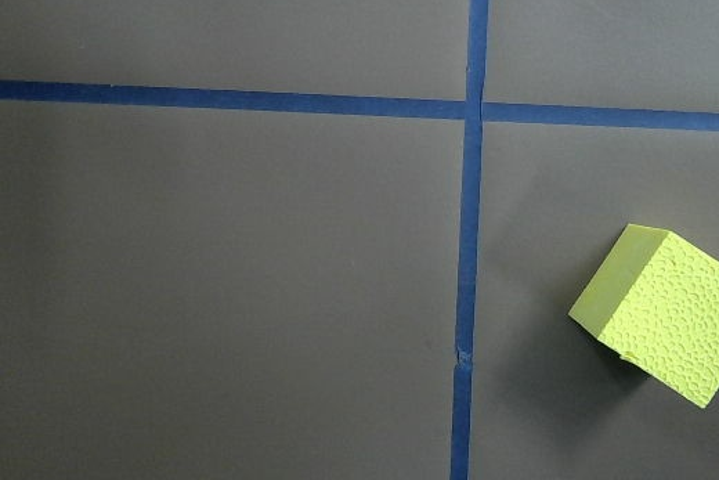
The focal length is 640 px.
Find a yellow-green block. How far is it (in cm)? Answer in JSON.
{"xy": [674, 311], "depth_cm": 29.3}
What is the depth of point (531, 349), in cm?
35.3
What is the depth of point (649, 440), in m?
0.359
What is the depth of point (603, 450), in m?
0.358
